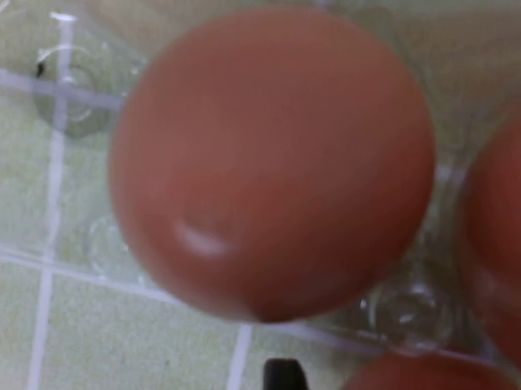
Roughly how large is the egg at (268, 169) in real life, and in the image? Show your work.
Actual span ≈ 4.3 cm
Edge pixels: (182, 299), (362, 30)
Span in the image = √((362 - 182)² + (299 - 30)²) = 324 px
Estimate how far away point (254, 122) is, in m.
0.070
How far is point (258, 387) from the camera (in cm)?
13.6
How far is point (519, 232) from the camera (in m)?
0.080
